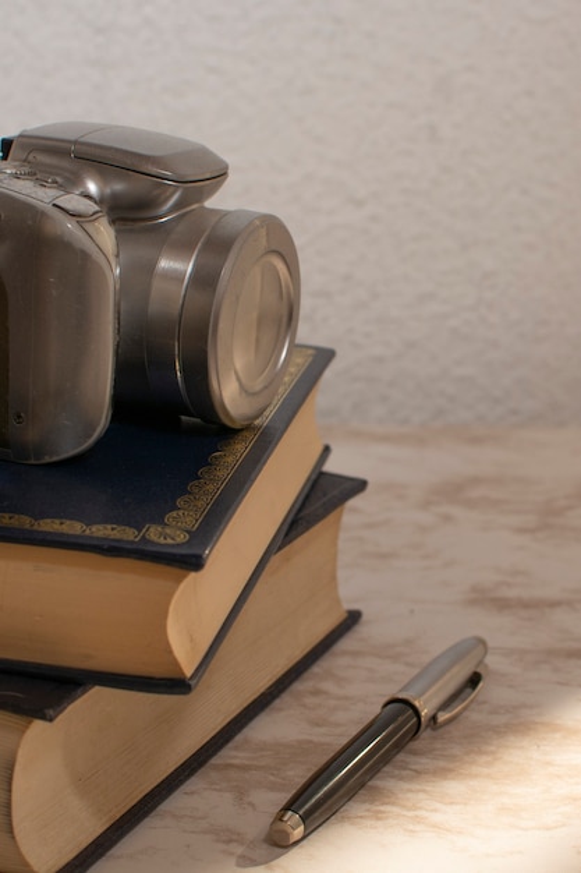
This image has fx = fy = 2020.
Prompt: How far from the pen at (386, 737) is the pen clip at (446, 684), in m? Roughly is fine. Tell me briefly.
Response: Straight line: 0.04 meters.

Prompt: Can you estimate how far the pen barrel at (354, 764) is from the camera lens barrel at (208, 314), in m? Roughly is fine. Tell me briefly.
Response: About 0.15 meters.

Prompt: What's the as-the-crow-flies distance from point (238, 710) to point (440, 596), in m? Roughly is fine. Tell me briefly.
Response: Just about 0.13 meters.

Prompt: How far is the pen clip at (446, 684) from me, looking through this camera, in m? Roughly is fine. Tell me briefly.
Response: Looks like 0.67 meters.

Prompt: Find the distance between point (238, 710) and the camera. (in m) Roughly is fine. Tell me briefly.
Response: That's 0.67 meters.

